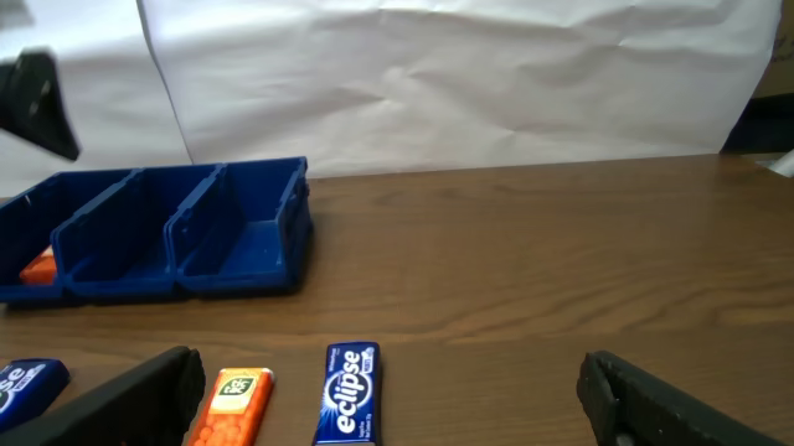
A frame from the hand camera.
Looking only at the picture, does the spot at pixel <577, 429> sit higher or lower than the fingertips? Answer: Lower
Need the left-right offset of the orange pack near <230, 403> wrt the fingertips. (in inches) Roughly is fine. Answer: Left: 4 in
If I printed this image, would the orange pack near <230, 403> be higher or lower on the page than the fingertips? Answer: Lower
